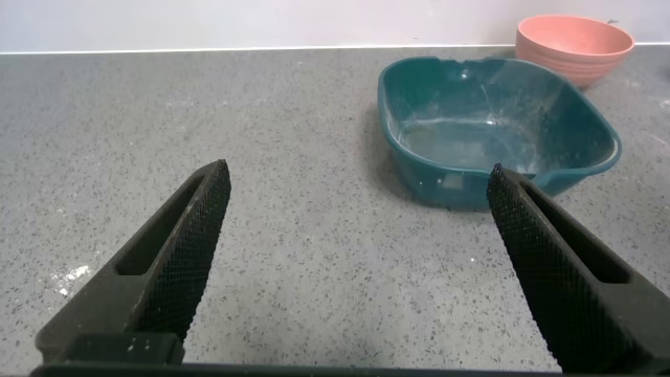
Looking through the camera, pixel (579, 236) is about 88 mm away.
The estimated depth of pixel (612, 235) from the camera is 318 mm.
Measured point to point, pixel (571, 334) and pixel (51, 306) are 354 mm apart.
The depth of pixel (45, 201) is 361 mm.
